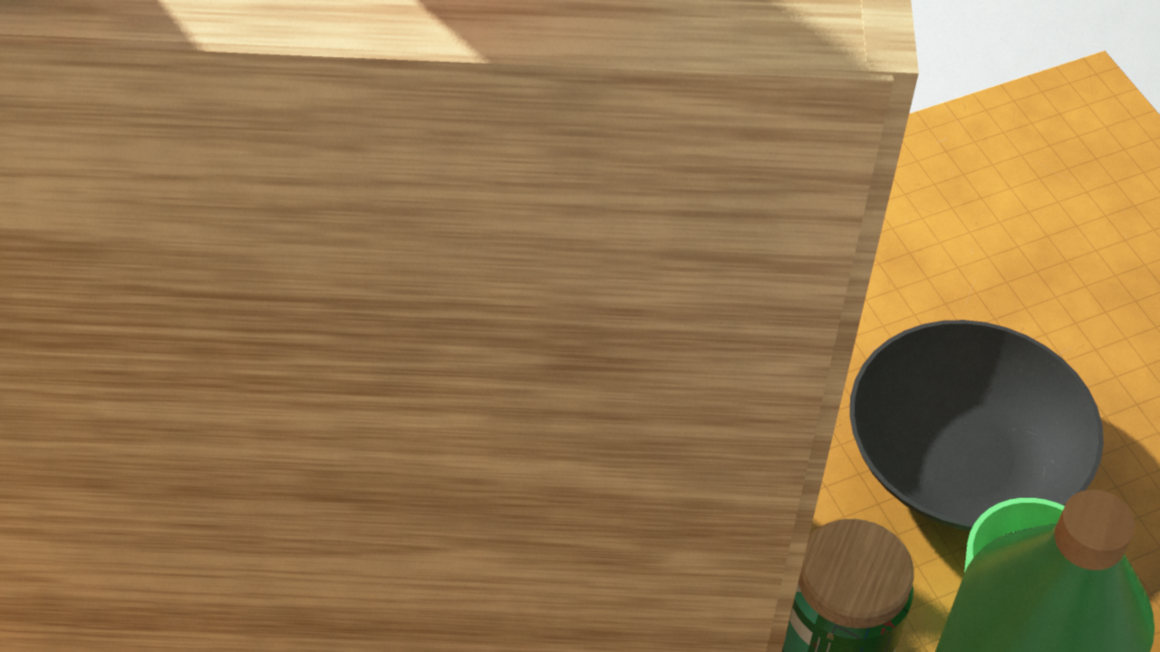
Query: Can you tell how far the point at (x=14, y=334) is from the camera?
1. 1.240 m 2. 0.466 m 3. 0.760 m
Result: 3
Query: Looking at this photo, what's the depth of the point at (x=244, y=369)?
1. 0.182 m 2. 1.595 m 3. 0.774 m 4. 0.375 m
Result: 3
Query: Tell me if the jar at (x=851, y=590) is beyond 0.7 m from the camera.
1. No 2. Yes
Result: 2
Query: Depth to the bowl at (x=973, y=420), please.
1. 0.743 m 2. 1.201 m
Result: 2
